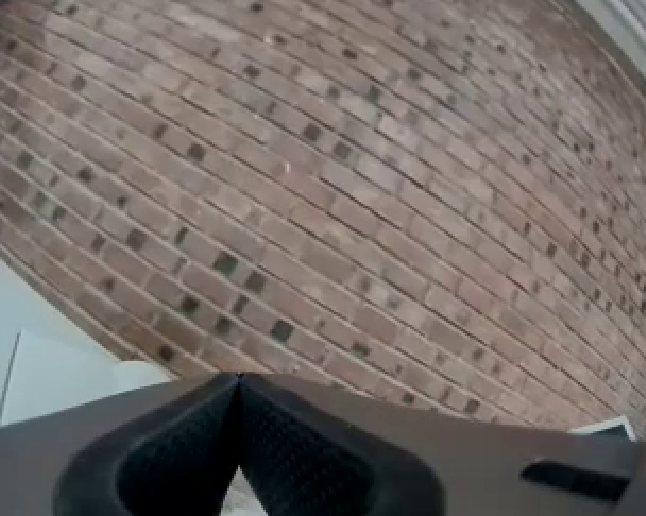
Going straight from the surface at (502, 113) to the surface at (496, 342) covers 62 cm.
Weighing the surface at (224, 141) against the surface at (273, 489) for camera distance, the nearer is the surface at (273, 489).
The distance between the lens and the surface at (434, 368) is 80 cm.
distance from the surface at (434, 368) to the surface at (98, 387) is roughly 73 cm
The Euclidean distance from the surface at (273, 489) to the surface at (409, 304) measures 72 cm.
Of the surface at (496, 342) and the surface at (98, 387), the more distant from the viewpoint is the surface at (496, 342).
